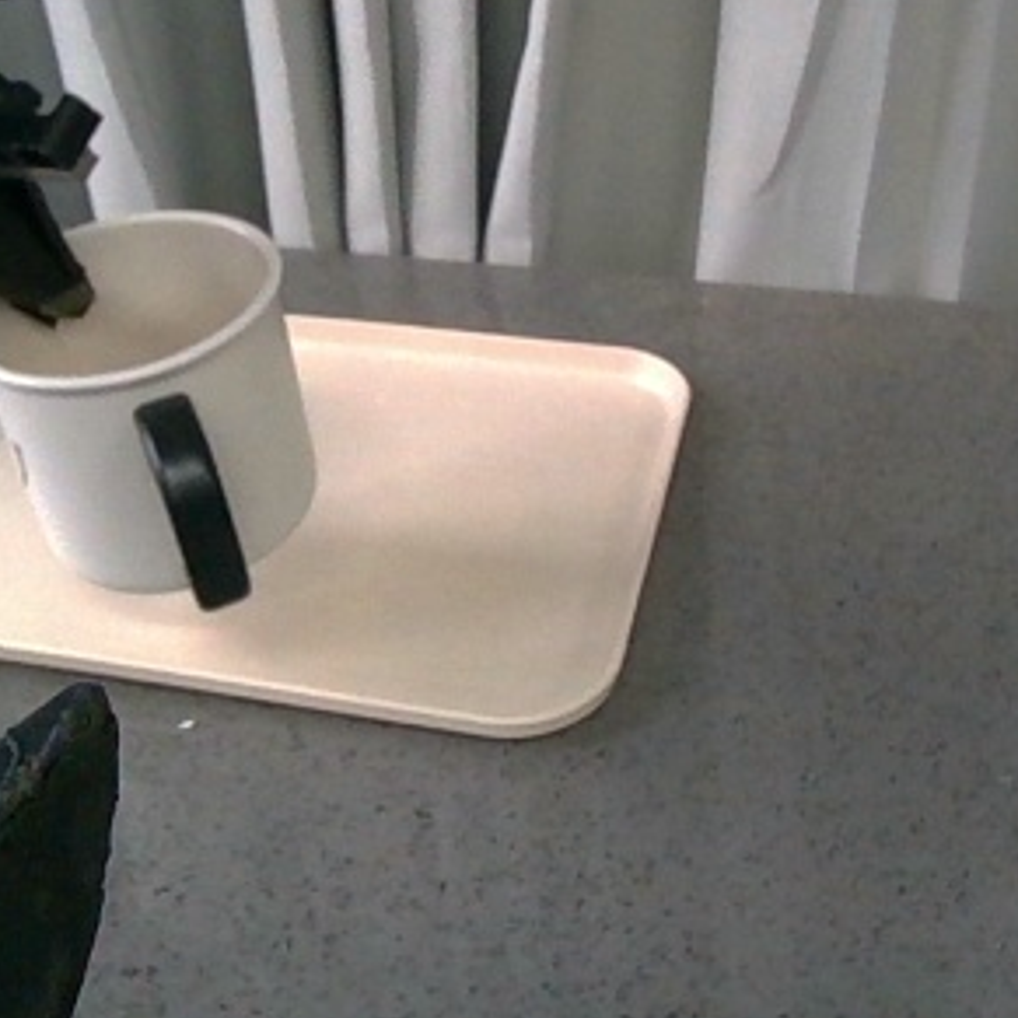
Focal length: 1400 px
Question: I'm curious how wide the mug seen at (x=148, y=411) is. Measure in cm. Round it. Return JSON.
Answer: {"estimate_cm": 9}

Question: Can you estimate how long the mug seen at (x=148, y=411) is (cm)? Round it. Return JSON.
Answer: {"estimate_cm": 13}

